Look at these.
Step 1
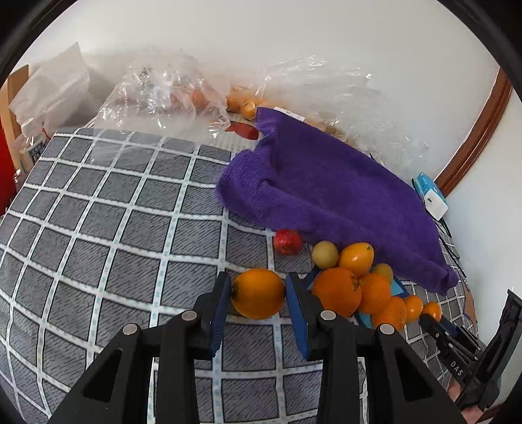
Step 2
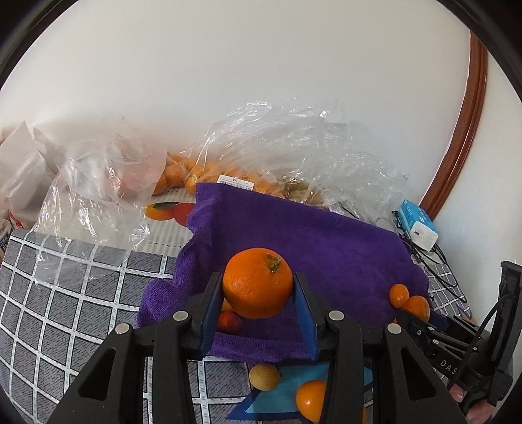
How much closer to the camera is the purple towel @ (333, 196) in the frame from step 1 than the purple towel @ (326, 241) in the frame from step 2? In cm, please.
5.1
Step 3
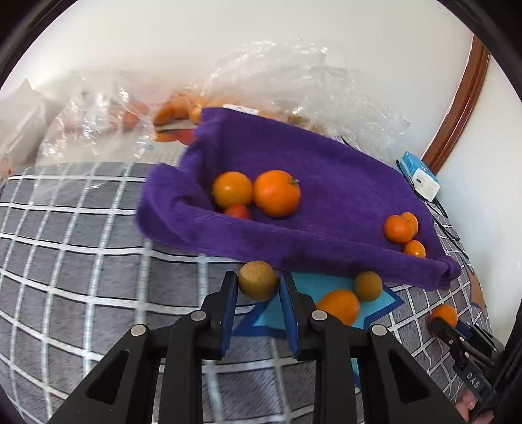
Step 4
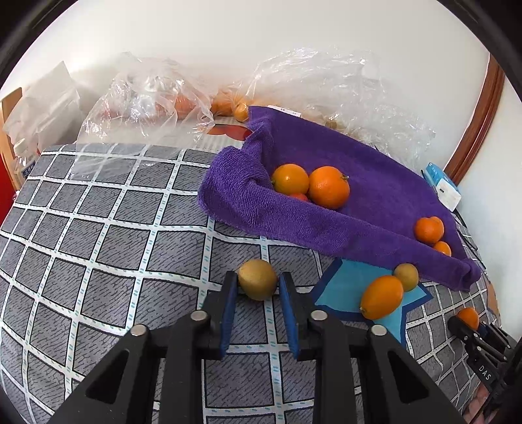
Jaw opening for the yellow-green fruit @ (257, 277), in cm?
2.2
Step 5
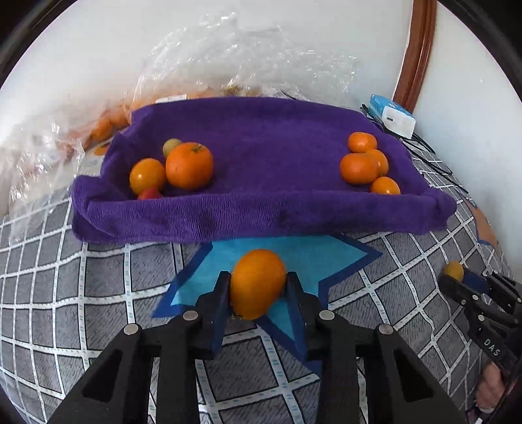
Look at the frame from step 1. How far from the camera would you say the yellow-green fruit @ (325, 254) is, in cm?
16.4
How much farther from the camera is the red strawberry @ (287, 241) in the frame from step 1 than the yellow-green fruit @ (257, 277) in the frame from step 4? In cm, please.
4.8
